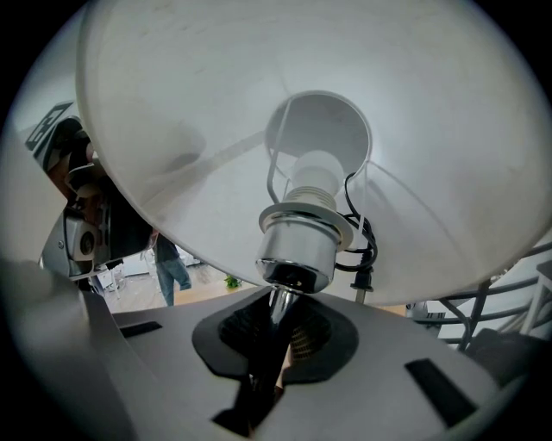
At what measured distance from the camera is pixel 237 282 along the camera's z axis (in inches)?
37.23

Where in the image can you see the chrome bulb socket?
(297, 250)
